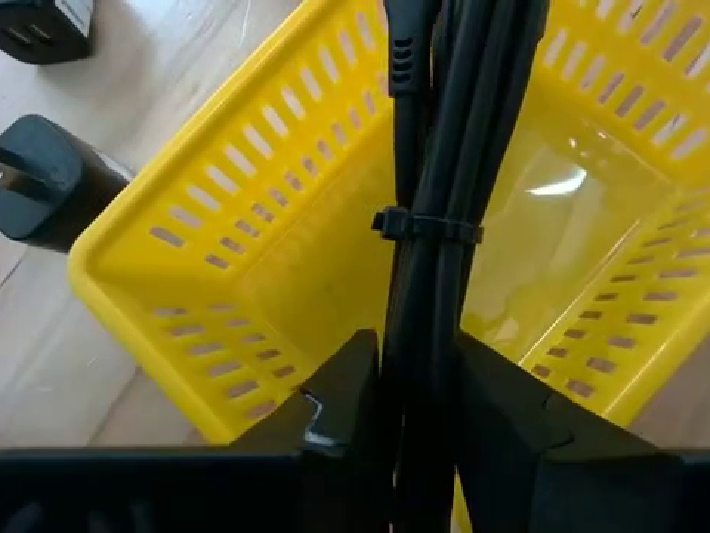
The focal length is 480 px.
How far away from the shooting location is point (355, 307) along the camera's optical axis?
161mm

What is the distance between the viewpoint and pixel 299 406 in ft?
0.232

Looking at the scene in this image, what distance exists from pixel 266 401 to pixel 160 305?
0.037m

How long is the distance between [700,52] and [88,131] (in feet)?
0.670

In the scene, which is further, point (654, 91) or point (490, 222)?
point (490, 222)

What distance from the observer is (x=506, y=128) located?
8.5 cm

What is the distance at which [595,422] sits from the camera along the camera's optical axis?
0.207ft

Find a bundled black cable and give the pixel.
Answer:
[432,176]

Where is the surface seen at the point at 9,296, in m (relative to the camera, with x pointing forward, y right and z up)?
(0.184, -0.130, -0.011)

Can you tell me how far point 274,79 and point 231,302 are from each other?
2.84 inches

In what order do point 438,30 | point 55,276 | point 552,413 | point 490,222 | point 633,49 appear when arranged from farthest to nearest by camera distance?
point 55,276 > point 490,222 > point 633,49 > point 438,30 > point 552,413

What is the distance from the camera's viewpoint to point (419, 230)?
84 mm

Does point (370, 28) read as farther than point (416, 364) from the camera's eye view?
Yes

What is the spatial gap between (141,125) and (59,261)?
0.060 m

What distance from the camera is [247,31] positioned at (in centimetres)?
18.7

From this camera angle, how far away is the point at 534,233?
0.156 metres

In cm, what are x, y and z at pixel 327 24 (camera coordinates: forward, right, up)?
(12.6, -0.7, 6.3)

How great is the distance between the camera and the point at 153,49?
0.192 meters
